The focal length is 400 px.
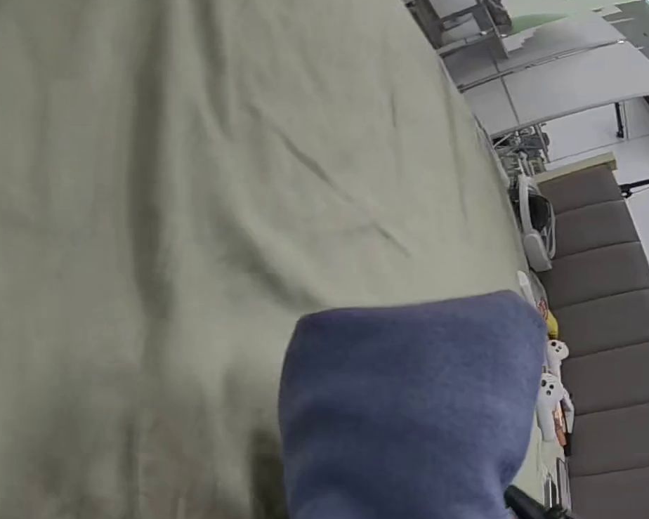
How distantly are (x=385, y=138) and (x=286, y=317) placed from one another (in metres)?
0.27

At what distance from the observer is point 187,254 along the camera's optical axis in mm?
164

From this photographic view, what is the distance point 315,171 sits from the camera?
0.27 m

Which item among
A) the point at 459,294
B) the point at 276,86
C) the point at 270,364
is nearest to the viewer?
the point at 270,364

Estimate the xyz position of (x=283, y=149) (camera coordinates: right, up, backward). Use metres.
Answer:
(-0.027, 0.069, -0.248)

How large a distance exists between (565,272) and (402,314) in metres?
1.16

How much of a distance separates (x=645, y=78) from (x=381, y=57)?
2961mm

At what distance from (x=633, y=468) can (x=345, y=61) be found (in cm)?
103.3

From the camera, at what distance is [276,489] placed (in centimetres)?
14.8

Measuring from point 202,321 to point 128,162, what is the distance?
7.2cm

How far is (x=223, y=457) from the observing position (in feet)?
0.45

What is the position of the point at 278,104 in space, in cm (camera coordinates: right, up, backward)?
(-3.3, 10.4, -26.0)

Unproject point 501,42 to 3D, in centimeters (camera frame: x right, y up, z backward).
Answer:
(148.1, 212.8, -321.0)

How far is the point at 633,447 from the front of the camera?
2.259 ft

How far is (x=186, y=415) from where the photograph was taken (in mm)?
134

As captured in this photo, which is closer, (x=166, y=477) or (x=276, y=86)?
(x=166, y=477)

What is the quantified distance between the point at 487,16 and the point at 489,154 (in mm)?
3140

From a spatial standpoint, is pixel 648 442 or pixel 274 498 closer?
pixel 274 498

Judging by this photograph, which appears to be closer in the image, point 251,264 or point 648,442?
point 251,264

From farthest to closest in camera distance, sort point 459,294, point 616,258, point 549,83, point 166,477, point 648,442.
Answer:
point 549,83, point 616,258, point 648,442, point 459,294, point 166,477

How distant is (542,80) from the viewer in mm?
2823

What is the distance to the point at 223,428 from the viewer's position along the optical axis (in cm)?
14.3

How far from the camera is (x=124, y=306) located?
133 mm
